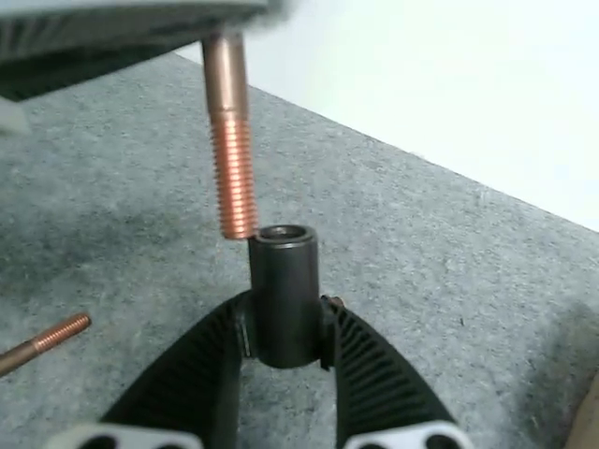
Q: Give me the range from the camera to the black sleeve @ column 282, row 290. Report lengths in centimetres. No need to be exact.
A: Roughly 11 cm from the viewpoint.
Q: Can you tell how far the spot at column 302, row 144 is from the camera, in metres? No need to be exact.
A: Roughly 0.46 m.
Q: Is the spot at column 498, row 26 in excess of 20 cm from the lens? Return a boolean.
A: True
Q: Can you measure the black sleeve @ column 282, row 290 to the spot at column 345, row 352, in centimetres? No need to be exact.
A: Roughly 2 cm in a straight line.
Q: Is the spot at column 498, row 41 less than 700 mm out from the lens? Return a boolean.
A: True
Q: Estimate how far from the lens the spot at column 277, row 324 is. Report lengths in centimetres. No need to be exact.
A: About 11 cm from the camera.
